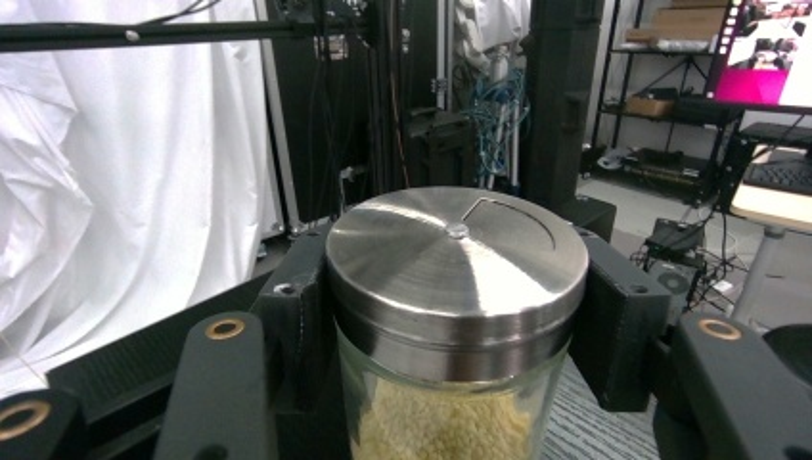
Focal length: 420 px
[request] Would a gripper entering from the left border of the photo reach the white cloth at (136, 186) sooner than one entering from the right border? Answer in JSON.
[reply] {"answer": "yes"}
[request] Does a rightward nudge carry the white cloth at (136, 186) toward the centre or away from the centre of the image? Answer in JSON.
[reply] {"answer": "toward the centre"}
